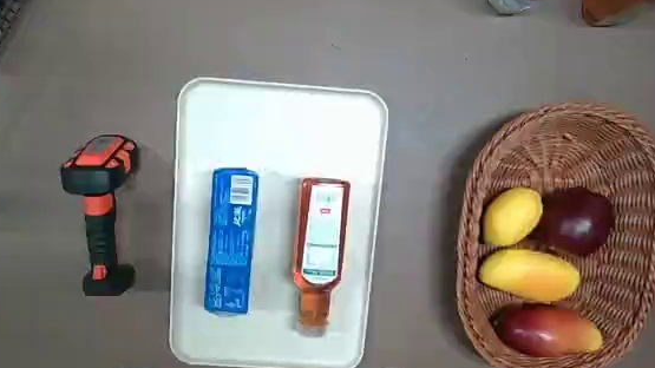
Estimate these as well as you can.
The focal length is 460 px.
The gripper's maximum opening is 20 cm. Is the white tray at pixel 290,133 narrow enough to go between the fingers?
No
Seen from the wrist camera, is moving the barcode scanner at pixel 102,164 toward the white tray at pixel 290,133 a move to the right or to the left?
Right
